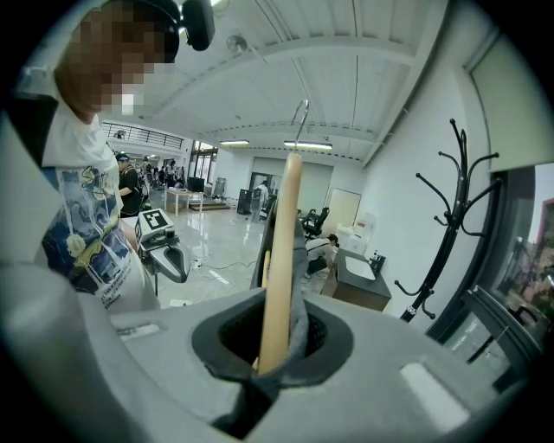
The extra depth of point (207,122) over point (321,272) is 0.66m.
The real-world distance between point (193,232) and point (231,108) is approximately 2.86m.
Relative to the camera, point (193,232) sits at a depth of 2.64m.
